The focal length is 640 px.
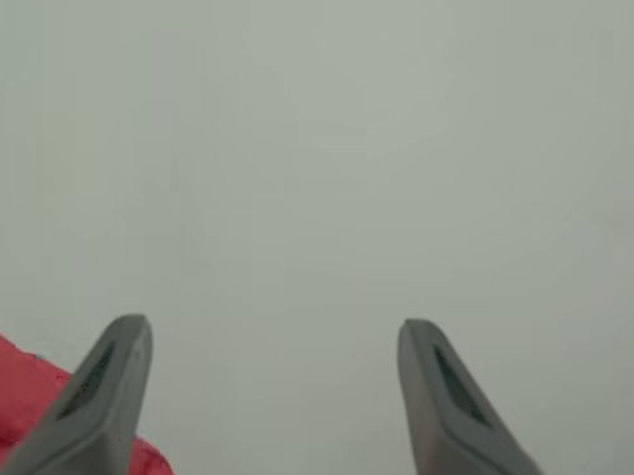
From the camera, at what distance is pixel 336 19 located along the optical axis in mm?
600

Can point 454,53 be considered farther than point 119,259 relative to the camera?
No

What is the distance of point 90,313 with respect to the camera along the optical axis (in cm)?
73.1

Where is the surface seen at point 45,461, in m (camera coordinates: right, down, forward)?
(-0.035, 0.029, 0.076)

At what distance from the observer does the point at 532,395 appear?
64.6 cm

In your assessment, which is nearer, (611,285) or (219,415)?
(611,285)

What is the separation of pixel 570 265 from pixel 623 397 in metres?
0.15

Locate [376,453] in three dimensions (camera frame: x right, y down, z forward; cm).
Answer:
(6.7, 24.7, 70.1)

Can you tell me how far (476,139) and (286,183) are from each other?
18.7cm

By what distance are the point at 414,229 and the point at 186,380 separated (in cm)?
32.3

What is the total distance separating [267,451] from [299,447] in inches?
1.62

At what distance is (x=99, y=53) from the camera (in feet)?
2.14

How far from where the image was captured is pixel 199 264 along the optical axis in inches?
27.08

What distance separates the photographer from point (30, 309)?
75.0 centimetres

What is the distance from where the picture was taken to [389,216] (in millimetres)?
632

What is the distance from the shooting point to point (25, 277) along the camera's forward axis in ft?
2.43

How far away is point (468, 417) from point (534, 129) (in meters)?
0.54

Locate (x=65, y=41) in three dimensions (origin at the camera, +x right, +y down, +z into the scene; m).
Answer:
(-0.264, -0.204, 0.659)

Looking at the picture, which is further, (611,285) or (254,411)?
(254,411)

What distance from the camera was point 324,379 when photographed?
0.69m

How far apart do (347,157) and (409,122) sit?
6.7cm
